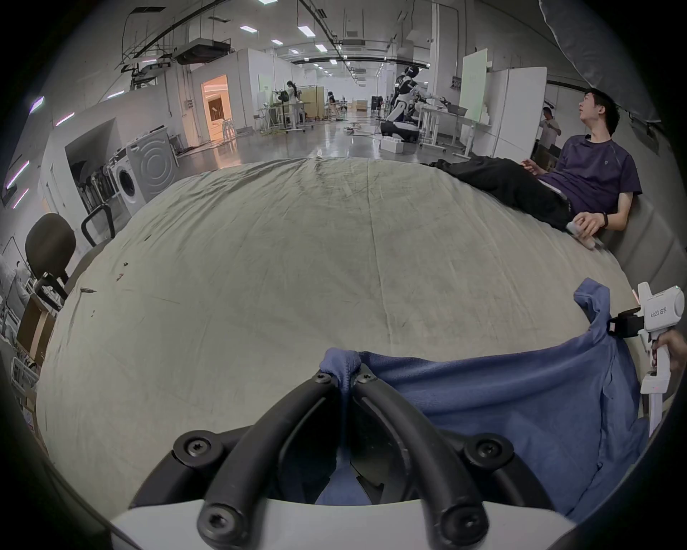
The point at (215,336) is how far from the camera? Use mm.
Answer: Around 203 millimeters.
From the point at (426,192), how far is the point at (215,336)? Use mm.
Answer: Around 524 millimeters.
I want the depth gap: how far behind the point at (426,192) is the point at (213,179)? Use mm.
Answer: Around 132 millimeters.
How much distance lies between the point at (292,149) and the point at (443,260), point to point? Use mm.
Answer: Around 3452 millimeters.
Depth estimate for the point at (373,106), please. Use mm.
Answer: Around 4721 millimeters.
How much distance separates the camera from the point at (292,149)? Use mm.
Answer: Around 2882 millimeters.
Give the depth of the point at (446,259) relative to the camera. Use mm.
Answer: Around 291 millimeters.
